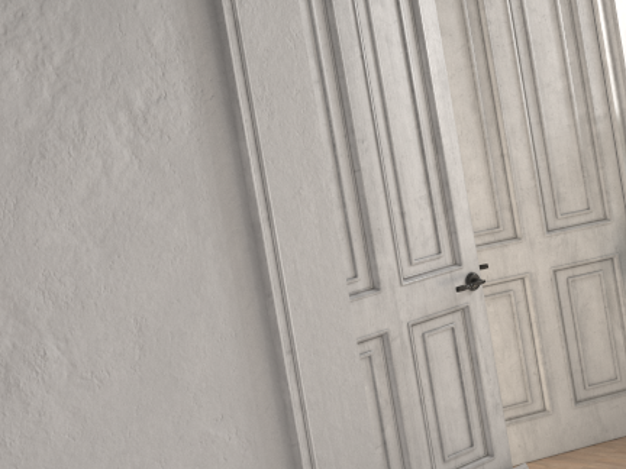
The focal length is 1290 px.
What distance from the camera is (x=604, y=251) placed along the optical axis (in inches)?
249

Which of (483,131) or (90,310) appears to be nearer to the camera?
(90,310)

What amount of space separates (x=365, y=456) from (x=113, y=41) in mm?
1939

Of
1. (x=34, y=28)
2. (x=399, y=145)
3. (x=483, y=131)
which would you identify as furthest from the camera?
(x=483, y=131)

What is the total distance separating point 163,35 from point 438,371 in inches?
75.1

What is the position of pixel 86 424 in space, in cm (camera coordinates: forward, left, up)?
(443, 77, -64)

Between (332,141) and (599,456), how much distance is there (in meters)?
2.13

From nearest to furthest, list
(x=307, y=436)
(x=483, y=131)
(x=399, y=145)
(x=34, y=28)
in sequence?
(x=34, y=28), (x=307, y=436), (x=399, y=145), (x=483, y=131)

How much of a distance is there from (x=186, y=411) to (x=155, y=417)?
13 centimetres

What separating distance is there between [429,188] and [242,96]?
1.07m

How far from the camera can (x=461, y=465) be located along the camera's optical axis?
5587mm

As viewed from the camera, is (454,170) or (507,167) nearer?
(454,170)

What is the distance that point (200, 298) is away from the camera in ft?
15.5

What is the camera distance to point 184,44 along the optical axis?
4.73 m

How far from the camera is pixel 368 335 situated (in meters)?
5.26

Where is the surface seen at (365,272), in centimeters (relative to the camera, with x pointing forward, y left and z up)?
(529, -22, -16)

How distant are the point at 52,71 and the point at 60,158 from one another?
30 centimetres

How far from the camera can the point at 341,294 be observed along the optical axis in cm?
515

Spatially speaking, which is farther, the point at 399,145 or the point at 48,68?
the point at 399,145

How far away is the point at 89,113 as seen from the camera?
4.47 m

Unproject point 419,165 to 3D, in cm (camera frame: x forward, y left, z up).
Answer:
(551, -46, 30)

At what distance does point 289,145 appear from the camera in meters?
5.02

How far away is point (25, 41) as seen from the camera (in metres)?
4.33
